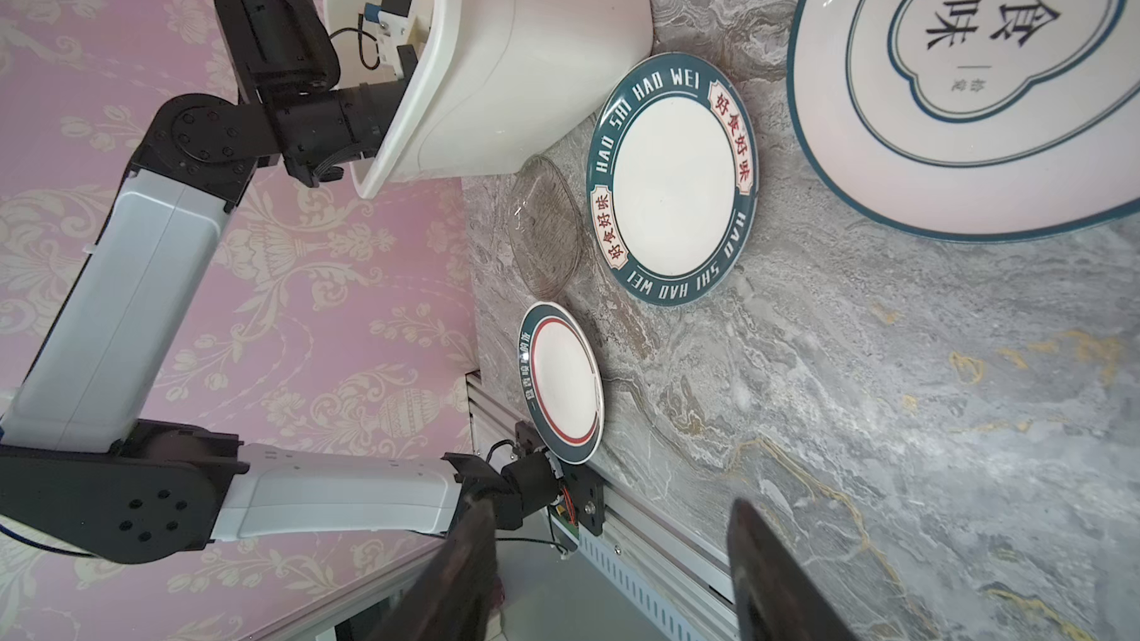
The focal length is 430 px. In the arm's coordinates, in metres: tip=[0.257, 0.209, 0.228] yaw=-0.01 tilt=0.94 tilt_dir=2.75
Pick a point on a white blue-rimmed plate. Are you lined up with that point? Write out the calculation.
White blue-rimmed plate: pixel (556, 363)
Where the gripper would land if lowered vertically: (920, 337)
Offset right in the picture ≈ -0.365 m
Offset up in the picture ≈ -0.113 m
Picture right, in the arm's axes = (cos(yaw), sin(yaw)) = (cos(-0.01), sin(-0.01)) = (1.000, -0.010)
Picture up, in the arm's axes = (-sin(yaw), cos(yaw)) = (0.010, 1.000)
Move = offset right * picture right + offset up * picture up = -0.365 * (1.000, -0.010) + (-0.113) * (0.010, 1.000) = (-0.366, -0.109) m
New position = tip + move = (0.257, 0.209) + (-0.366, -0.109) = (-0.109, 0.100) m
Length of the move = sqrt((-0.366)^2 + (-0.109)^2) = 0.382 m
Lined up (within 0.02 m)? 0.382 >= 0.02, so no
